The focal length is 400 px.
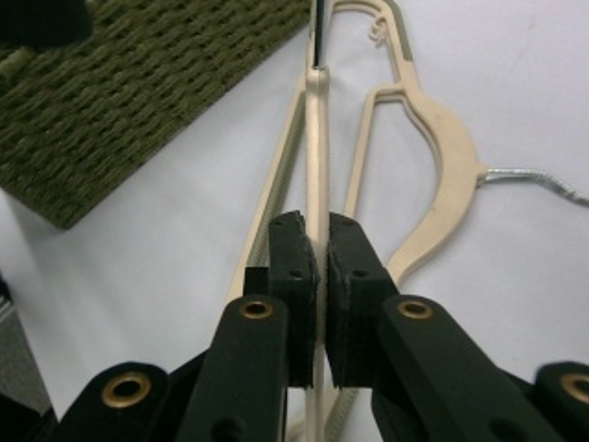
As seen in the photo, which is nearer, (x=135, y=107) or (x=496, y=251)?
(x=496, y=251)

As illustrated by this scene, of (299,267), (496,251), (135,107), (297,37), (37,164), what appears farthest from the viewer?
(297,37)

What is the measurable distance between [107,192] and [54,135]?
62 millimetres

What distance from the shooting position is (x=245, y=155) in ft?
1.00

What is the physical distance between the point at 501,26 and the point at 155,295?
30.8 centimetres

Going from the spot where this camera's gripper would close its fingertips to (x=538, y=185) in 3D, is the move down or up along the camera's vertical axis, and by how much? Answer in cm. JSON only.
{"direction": "up", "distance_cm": 2.6}

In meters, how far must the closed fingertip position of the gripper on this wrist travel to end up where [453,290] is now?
0.12

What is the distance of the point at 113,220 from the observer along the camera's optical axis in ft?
1.01

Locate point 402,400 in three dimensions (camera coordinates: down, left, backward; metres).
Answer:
(0.030, -0.018, -0.067)

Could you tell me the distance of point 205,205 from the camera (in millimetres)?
287

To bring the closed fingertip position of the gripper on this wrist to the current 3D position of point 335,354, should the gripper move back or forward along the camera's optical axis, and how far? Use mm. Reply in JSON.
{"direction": "back", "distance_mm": 28}

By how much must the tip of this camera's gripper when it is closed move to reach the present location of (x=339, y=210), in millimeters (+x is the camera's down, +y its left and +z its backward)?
(-13, -24, -137)

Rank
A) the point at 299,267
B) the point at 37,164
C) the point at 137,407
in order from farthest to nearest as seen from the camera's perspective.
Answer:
1. the point at 37,164
2. the point at 299,267
3. the point at 137,407

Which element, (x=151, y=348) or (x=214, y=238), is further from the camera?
(x=214, y=238)

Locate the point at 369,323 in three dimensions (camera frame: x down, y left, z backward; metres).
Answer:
(0.020, -0.015, -0.080)

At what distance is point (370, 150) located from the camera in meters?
0.27

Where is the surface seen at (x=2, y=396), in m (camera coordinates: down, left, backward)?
(0.203, 0.337, -0.443)

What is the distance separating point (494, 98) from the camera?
26.1cm

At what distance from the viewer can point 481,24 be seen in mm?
301

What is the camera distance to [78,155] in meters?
0.29

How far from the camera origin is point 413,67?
0.29 metres

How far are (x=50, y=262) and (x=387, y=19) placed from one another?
1.099 feet

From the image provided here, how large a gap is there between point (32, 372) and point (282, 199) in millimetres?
1186

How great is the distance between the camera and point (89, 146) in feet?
0.97

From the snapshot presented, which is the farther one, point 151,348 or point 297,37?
point 297,37

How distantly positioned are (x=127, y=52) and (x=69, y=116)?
6.3 cm

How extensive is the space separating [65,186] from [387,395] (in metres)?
0.30
